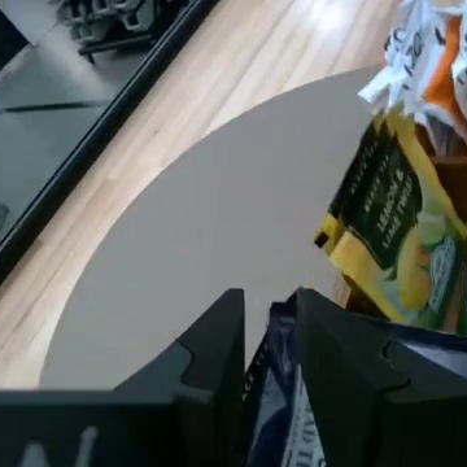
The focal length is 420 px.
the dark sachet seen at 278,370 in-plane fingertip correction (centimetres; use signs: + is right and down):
(0.2, 1.8)
